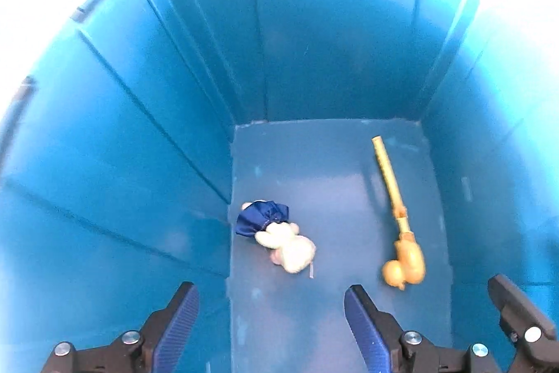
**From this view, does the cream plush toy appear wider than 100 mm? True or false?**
false

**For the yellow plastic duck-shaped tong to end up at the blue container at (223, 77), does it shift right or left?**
left

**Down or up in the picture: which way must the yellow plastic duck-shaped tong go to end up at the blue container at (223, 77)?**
up

